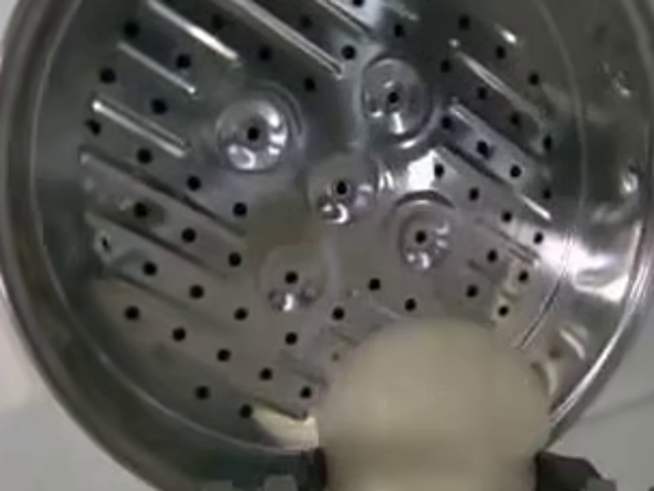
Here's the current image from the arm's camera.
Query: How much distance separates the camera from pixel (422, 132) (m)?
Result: 0.366
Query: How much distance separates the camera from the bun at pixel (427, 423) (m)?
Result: 0.223
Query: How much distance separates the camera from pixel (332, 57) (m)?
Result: 0.347
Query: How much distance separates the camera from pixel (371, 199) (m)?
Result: 0.366
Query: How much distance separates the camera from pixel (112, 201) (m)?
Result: 0.335
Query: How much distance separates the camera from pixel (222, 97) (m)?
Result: 0.339
